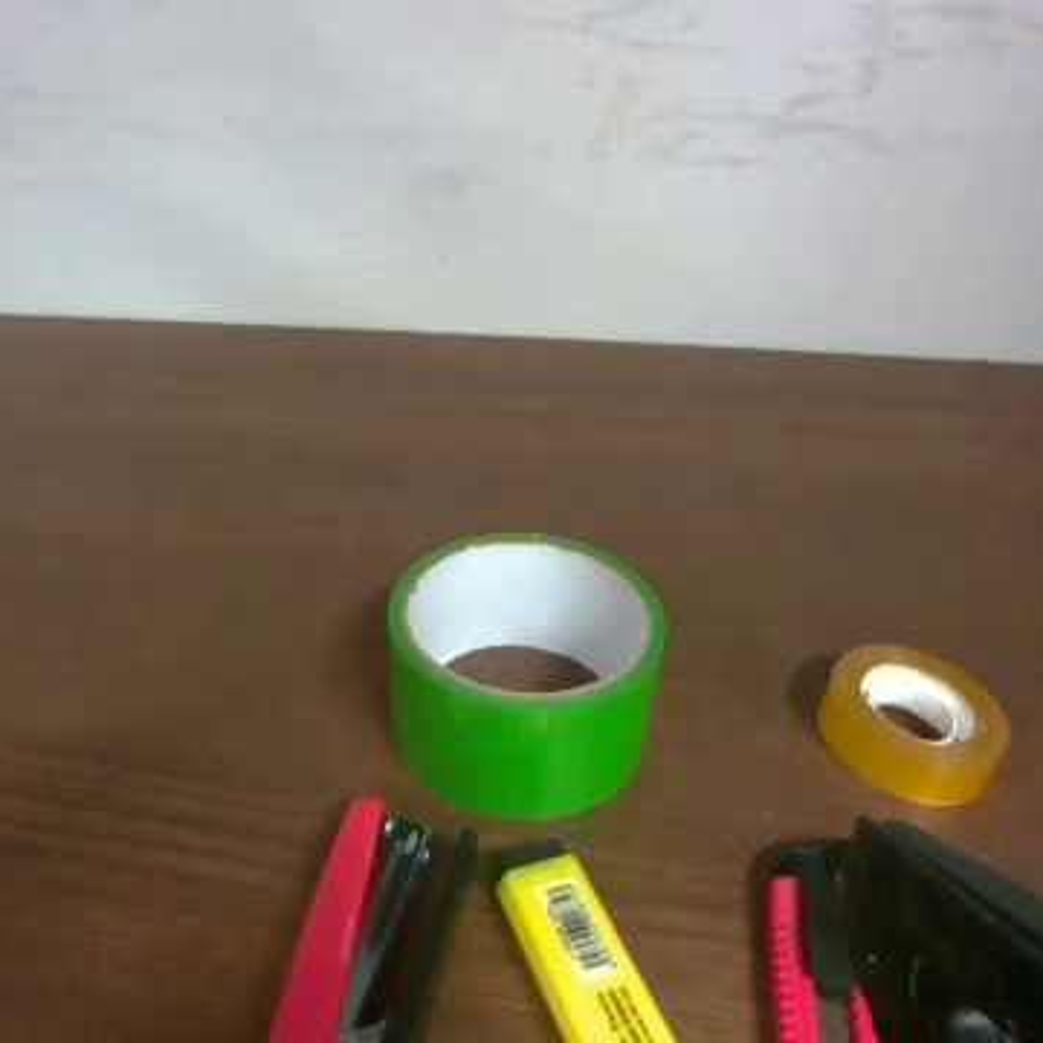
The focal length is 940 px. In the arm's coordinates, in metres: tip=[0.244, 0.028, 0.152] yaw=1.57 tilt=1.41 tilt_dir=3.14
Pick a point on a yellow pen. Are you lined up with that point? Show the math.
Yellow pen: pixel (598, 998)
Going straight down, the gripper lands: below the image
Offset right in the image ≈ 0.047 m
Offset up in the image ≈ 0.067 m
Image right, in the arm's axes = (cos(yaw), sin(yaw)) = (cos(1.57), sin(1.57)) = (0.001, 1.000)
Image up, in the arm's axes = (-sin(yaw), cos(yaw)) = (-1.000, 0.001)
Move = offset right * image right + offset up * image up = 0.047 * (0.001, 1.000) + 0.067 * (-1.000, 0.001) = (-0.067, 0.047) m
New position = tip + move = (0.244, 0.028) + (-0.067, 0.047) = (0.177, 0.075) m
Distance to move = sqrt((-0.067)^2 + 0.047^2) = 0.082 m
Lined up (within 0.02 m)? 0.082 >= 0.02, so no
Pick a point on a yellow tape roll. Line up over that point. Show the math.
Yellow tape roll: pixel (914, 722)
Going straight down, the gripper lands: below the image
Offset right in the image ≈ 0.173 m
Offset up in the image ≈ 0.168 m
Image right, in the arm's axes = (cos(yaw), sin(yaw)) = (cos(1.57), sin(1.57)) = (0.001, 1.000)
Image up, in the arm's axes = (-sin(yaw), cos(yaw)) = (-1.000, 0.001)
Move = offset right * image right + offset up * image up = 0.173 * (0.001, 1.000) + 0.168 * (-1.000, 0.001) = (-0.168, 0.173) m
New position = tip + move = (0.244, 0.028) + (-0.168, 0.173) = (0.076, 0.201) m
Distance to move = sqrt((-0.168)^2 + 0.173^2) = 0.241 m
Already lined up (within 0.02 m)? 0.241 >= 0.02, so no
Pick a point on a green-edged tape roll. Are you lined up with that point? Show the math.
Green-edged tape roll: pixel (528, 754)
Going straight down, the gripper lands: below the image
Offset right in the image ≈ 0.036 m
Offset up in the image ≈ 0.134 m
Image right, in the arm's axes = (cos(yaw), sin(yaw)) = (cos(1.57), sin(1.57)) = (0.001, 1.000)
Image up, in the arm's axes = (-sin(yaw), cos(yaw)) = (-1.000, 0.001)
Move = offset right * image right + offset up * image up = 0.036 * (0.001, 1.000) + 0.134 * (-1.000, 0.001) = (-0.134, 0.036) m
New position = tip + move = (0.244, 0.028) + (-0.134, 0.036) = (0.110, 0.064) m
Distance to move = sqrt((-0.134)^2 + 0.036^2) = 0.139 m
Lined up (within 0.02 m)? 0.139 >= 0.02, so no
